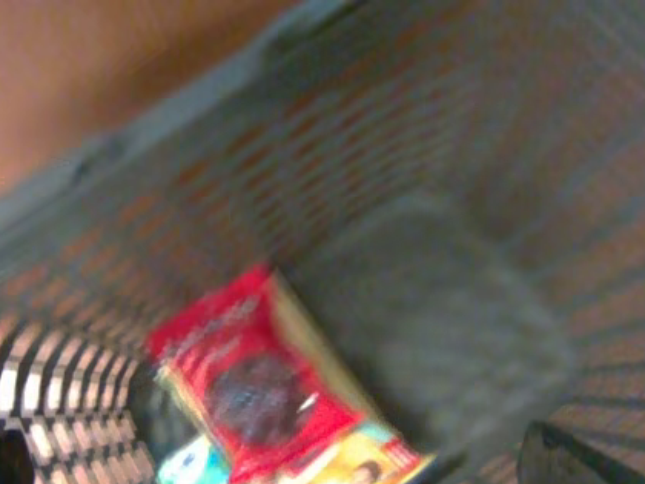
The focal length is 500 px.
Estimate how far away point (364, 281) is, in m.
0.445
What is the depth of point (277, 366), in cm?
39.7
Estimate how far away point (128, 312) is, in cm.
35.6
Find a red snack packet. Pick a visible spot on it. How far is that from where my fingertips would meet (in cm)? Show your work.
Where the fingertips would meet: at (274, 454), depth ≈ 9.5 cm
Red snack packet: at (275, 417), depth ≈ 37.8 cm
Ahead = object depth - fingertip depth = 37.8 - 9.5 = 28.3 cm
Right of the fingertips ≈ -0.2 cm
Down from the fingertips ≈ 7.2 cm
Total distance = √(ahead² + right² + down²) = √(28.3² + (-0.2)² + 7.2²) = 29.2 cm
